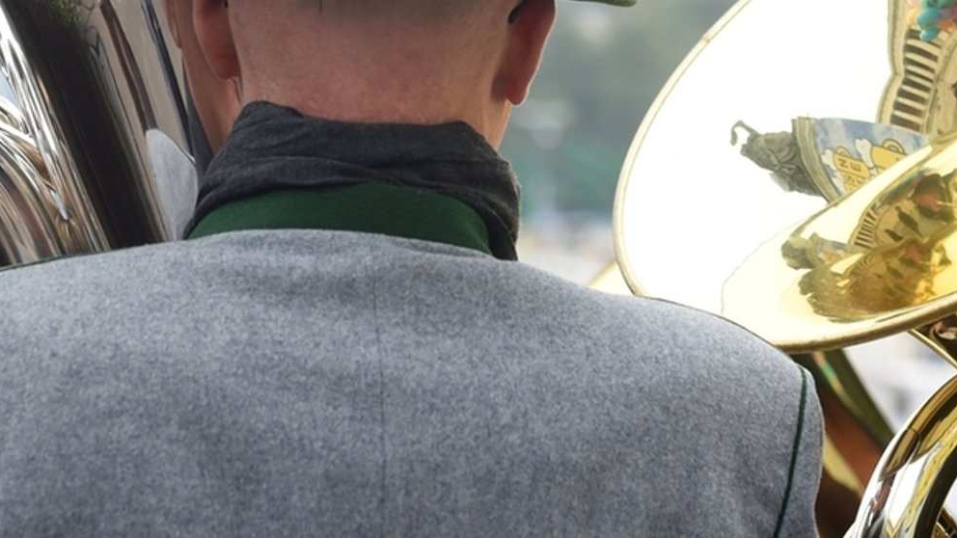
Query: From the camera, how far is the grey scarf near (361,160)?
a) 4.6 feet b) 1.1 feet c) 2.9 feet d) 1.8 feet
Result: a)
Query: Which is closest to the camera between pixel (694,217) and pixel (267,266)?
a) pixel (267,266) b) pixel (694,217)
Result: a)
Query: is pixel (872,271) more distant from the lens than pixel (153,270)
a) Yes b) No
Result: a)
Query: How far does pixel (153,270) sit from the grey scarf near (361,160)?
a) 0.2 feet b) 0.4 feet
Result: b)
